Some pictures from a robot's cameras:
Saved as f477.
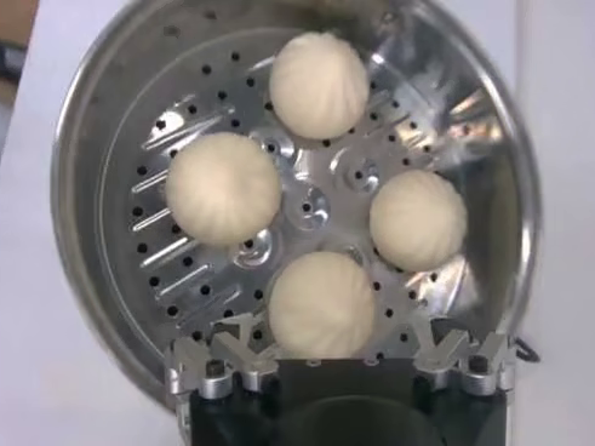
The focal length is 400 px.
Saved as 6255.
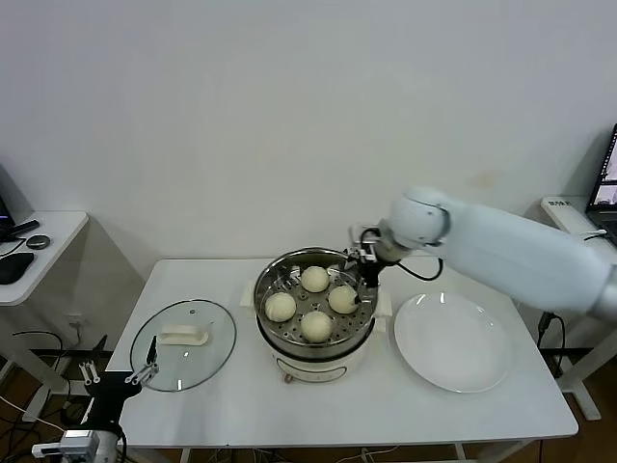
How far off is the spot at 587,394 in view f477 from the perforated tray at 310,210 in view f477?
16 inches
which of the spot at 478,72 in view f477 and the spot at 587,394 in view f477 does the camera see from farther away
the spot at 587,394 in view f477
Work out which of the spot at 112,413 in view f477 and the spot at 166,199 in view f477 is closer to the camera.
the spot at 166,199 in view f477
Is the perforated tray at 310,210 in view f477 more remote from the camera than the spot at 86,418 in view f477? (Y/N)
N
